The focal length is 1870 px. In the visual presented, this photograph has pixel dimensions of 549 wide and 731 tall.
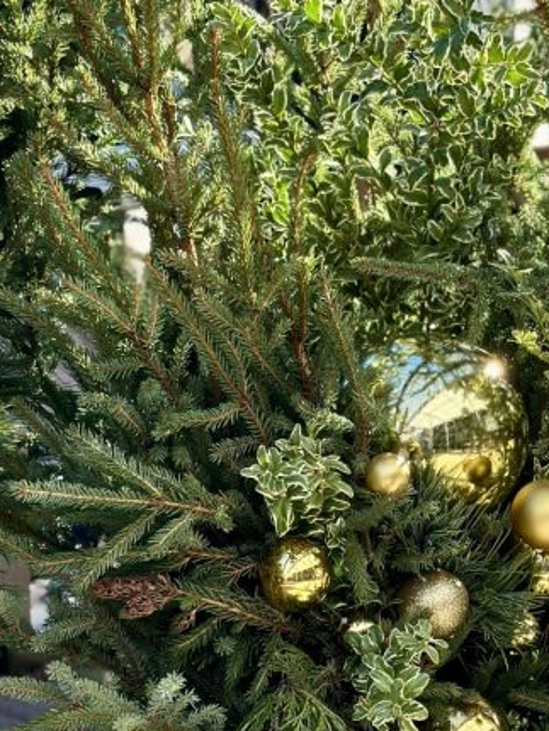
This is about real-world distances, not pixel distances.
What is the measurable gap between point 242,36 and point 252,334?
0.40 m

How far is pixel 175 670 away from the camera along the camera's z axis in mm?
2108

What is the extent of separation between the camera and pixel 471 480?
215cm

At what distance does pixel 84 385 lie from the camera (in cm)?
221

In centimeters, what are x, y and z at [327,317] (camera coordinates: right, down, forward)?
(6, -5, 205)

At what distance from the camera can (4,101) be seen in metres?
2.31

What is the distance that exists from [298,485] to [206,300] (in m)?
0.22

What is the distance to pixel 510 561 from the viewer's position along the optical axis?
2.15 m

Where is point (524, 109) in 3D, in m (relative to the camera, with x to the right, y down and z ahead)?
(0.30, -0.31, 2.26)

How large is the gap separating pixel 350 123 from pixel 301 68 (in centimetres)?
9

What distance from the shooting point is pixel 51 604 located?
2177mm

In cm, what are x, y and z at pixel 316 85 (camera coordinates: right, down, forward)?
(5, -33, 223)

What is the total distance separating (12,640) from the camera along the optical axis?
2122 mm

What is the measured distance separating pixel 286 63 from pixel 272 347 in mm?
369

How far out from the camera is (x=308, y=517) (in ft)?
6.68

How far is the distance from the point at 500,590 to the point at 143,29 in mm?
742

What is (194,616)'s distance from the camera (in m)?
2.11

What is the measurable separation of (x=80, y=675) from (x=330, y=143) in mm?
692
